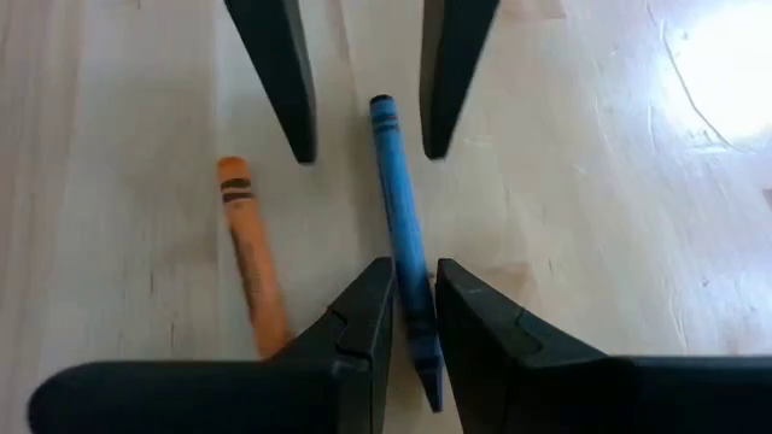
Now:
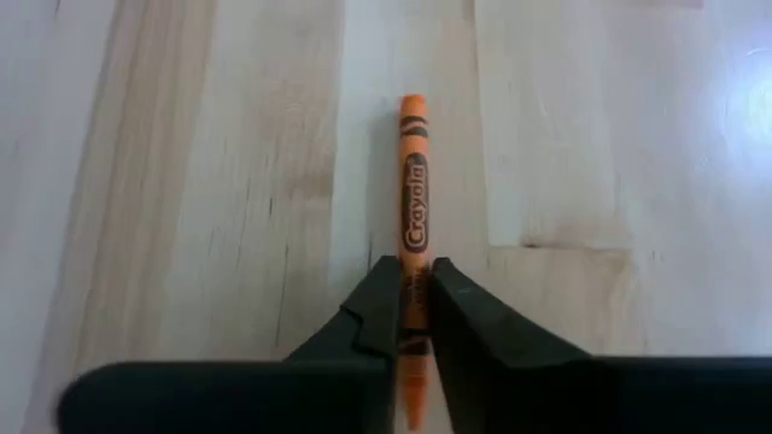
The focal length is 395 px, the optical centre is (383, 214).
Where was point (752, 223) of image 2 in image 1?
[635, 219]
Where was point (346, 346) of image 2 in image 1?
on the gripper
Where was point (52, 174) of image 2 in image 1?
out of view
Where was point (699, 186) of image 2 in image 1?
[584, 192]
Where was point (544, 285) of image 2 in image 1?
hidden
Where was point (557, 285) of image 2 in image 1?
hidden
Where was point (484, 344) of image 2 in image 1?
on the gripper
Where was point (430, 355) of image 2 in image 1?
on the gripper
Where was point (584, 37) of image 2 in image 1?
hidden
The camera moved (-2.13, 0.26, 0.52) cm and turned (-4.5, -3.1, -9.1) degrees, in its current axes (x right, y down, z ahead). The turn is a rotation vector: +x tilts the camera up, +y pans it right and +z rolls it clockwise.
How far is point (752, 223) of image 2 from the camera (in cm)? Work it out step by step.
Match in image 1: (635, 219)
Lens distortion: small
With the camera's turn undone = (635, 219) rotated by (4.5, 3.1, 9.1) degrees = (664, 231)
Parallax in x = 664 − 752 = -88 px
Pixels from centre = 664 − 383 = 281 px
Depth = (focal length × move right − pixels from centre × move ahead) ÷ parallax = (395 × (-2.13) − 281 × 0.52) ÷ (-88) = (-841.35 − 146.12) ÷ (-88) = -987.47 ÷ (-88) = 11.2 cm
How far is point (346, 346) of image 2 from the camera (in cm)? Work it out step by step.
Match in image 1: it moves with the camera, so can't triangulate
Depth by eye ≈ 6.2 cm
